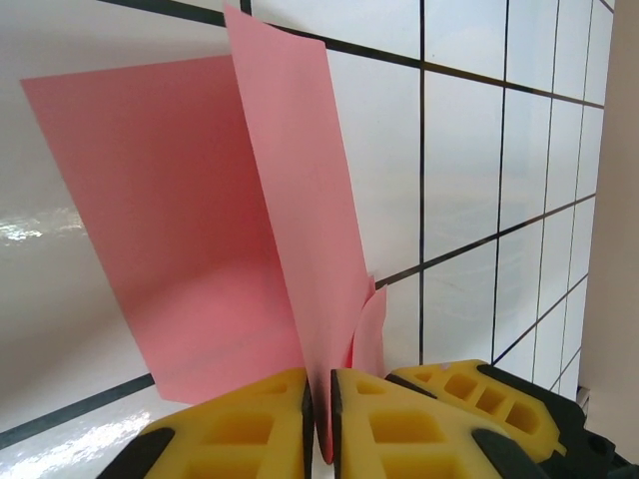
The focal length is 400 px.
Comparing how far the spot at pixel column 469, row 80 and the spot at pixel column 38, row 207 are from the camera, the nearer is the spot at pixel column 38, row 207.
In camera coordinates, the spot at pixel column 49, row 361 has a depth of 94 mm.
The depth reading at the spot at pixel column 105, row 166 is 97 mm.
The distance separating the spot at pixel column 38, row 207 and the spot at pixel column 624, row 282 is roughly 665 mm.
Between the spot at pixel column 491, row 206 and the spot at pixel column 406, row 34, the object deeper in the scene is the spot at pixel column 491, row 206.
